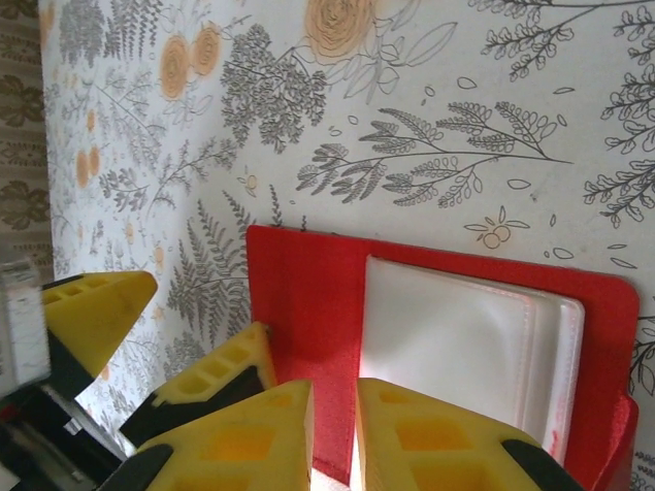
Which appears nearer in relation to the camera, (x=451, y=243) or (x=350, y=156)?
(x=451, y=243)

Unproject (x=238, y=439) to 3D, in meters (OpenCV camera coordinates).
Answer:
(-0.016, 0.035, 0.073)

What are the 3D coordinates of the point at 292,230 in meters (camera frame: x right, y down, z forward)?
(-0.017, -0.007, 0.191)

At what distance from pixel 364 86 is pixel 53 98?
1.585 ft

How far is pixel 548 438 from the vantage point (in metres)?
0.12

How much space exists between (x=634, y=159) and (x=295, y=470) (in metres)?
0.11

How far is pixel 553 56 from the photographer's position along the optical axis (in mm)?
110

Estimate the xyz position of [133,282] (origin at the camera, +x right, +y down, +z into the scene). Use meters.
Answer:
(-0.110, 0.021, 0.228)

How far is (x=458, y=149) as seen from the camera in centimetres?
13.1

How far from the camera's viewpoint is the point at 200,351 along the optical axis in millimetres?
261

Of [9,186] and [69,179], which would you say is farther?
[9,186]

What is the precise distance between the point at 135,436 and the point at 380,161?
0.13 metres

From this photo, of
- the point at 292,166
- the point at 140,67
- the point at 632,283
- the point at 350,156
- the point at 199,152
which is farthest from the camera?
the point at 140,67

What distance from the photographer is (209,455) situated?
6.4cm

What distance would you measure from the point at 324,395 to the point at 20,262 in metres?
0.12

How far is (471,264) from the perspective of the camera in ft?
0.42

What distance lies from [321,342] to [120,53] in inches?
11.74

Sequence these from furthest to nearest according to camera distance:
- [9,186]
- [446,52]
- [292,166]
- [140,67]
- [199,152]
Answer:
1. [9,186]
2. [140,67]
3. [199,152]
4. [292,166]
5. [446,52]

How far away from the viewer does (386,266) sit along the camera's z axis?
0.483 ft

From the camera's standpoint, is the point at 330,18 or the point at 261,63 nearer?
the point at 330,18

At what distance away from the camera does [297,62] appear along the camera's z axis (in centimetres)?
18.2

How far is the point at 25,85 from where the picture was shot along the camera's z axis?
21.81 inches

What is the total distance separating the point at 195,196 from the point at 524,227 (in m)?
0.20
